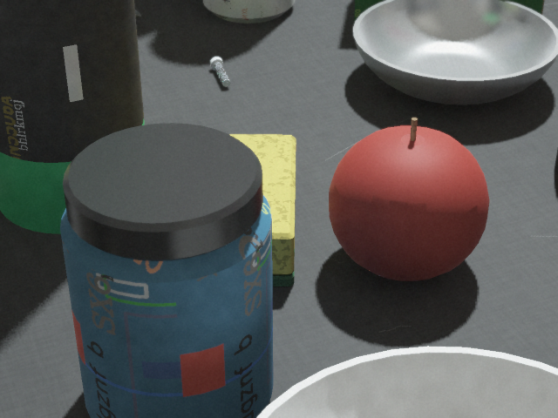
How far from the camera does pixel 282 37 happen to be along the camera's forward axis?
0.696 meters

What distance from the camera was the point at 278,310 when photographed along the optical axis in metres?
0.470

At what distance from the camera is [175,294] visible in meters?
0.352

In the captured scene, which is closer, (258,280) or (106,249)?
(106,249)

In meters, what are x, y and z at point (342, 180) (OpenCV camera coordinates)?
(0.027, -0.012, 0.465)

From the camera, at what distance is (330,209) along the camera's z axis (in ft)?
1.561

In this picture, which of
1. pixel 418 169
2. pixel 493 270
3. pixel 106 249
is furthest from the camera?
pixel 493 270

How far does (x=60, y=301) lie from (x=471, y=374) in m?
0.189

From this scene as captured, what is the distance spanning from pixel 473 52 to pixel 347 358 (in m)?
0.287

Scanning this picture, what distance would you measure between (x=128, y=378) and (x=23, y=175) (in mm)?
162

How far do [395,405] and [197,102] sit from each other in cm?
28.9

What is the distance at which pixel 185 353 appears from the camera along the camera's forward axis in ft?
1.204

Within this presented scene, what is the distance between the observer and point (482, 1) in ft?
2.202

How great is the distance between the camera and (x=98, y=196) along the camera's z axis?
35.4 cm

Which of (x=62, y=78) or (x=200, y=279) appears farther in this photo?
(x=62, y=78)

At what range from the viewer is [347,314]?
1.533ft

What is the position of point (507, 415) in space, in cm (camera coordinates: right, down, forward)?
(8.0, 7.3, 38.1)
